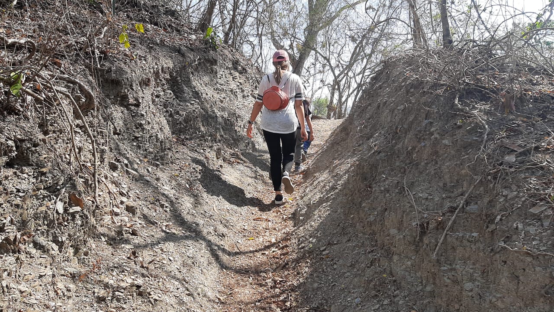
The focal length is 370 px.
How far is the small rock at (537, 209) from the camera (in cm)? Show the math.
Edge pixels: (528, 211), (547, 206)
Actual size ≈ 13.3 cm
Size in pixels = √((547 − 528)² + (211 − 206)²) = 20 px
Depth = focal length × actual size / size in pixels = 370 × 13.3 / 20 = 246.1 cm
